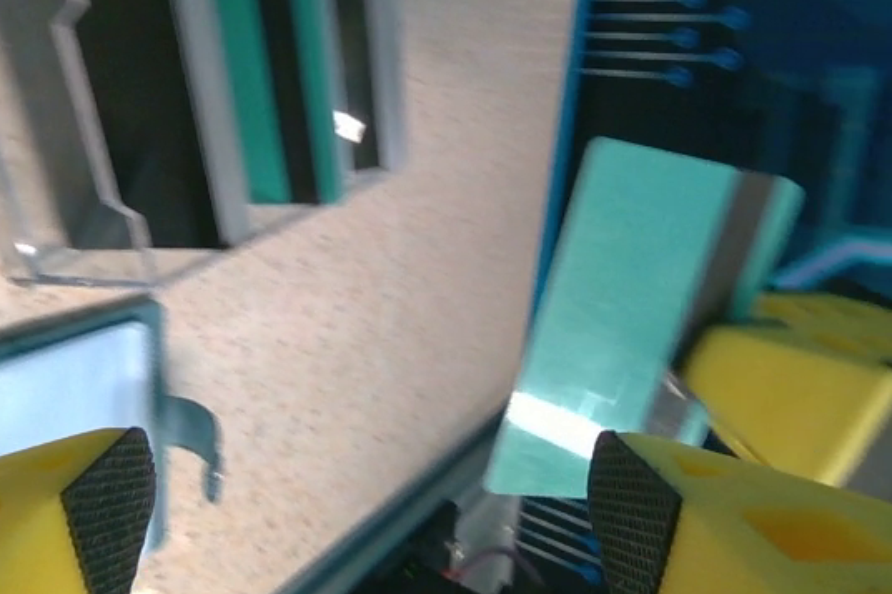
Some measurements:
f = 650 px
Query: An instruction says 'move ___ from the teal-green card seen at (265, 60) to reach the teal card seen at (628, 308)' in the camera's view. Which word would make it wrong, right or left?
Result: left
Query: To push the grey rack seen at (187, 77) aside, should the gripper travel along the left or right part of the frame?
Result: left
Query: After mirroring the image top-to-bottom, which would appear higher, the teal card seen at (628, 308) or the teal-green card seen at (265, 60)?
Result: the teal card
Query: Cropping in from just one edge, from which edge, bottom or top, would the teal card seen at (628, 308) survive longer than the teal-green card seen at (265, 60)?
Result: top
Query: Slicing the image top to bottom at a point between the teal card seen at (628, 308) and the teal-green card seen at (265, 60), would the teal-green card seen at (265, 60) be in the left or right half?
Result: left
